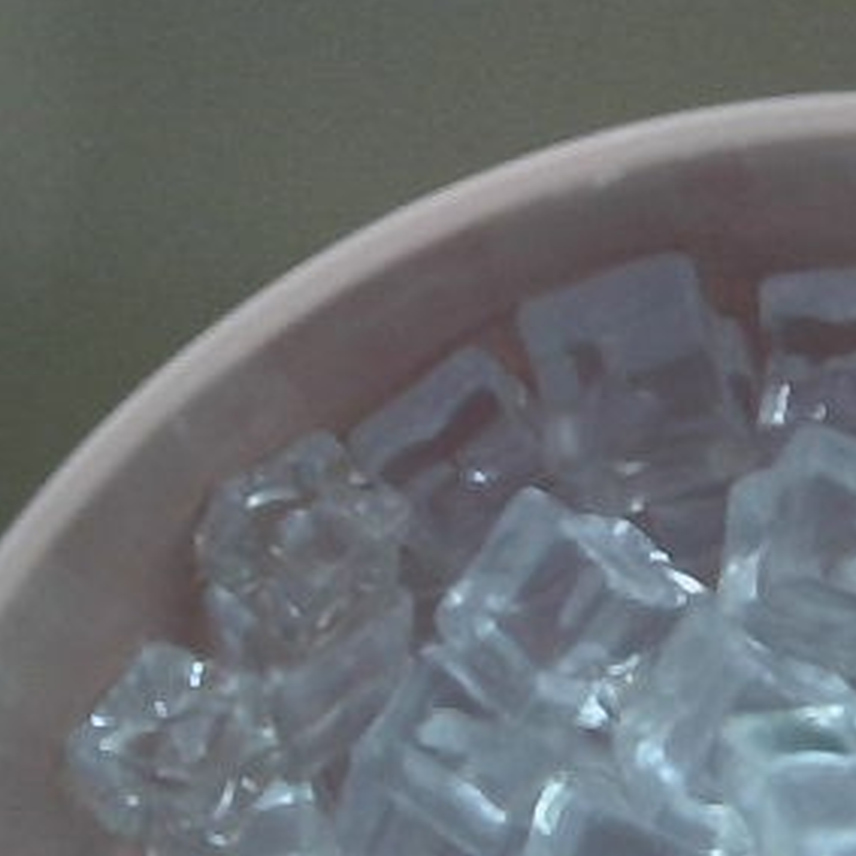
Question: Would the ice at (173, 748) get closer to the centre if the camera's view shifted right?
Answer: no

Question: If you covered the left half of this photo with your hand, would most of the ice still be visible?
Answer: no

